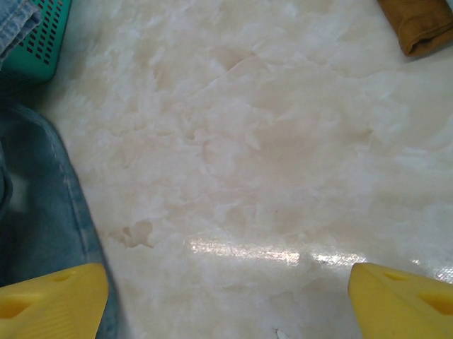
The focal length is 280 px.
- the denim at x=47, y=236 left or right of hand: left
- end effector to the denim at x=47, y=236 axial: 19.1 cm
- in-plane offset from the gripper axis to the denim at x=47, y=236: left 21.0 cm / down 13.7 cm
